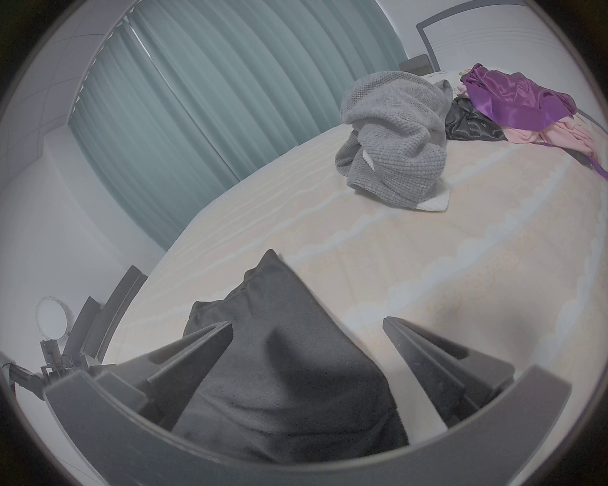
The camera's distance to point (416,111) comes out to 12.6 centimetres.
Of point (178,223) and point (253,338), the shallower in depth is point (253,338).
Along the camera's viewing axis, point (301,261) is 15.7 centimetres out.
Seen from the camera, of point (392,302) and point (218,108) the further one is point (218,108).
As far as I can tell, point (274,147) is 116.7 centimetres from the camera.
The segment joining point (301,261) and point (253,338) has a length of 8.0 centimetres.
